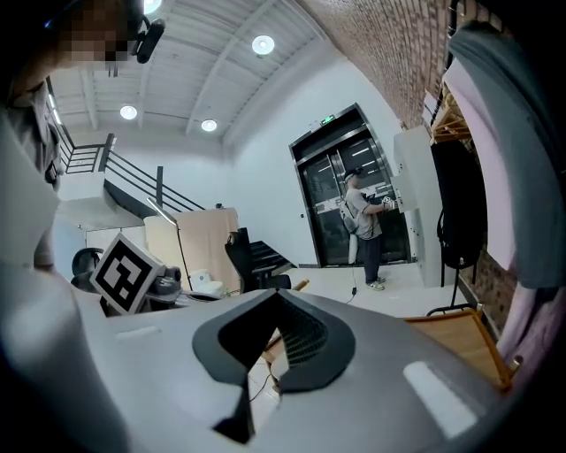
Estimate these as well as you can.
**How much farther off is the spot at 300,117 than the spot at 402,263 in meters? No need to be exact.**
1.0 metres

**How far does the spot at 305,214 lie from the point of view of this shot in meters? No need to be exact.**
3.0 metres

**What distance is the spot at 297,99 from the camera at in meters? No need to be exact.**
2.8 metres

